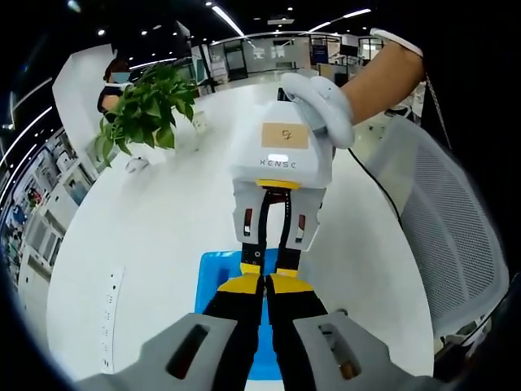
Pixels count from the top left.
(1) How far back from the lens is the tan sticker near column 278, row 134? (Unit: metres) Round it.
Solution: 0.09
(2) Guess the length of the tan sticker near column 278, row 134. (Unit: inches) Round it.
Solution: 1
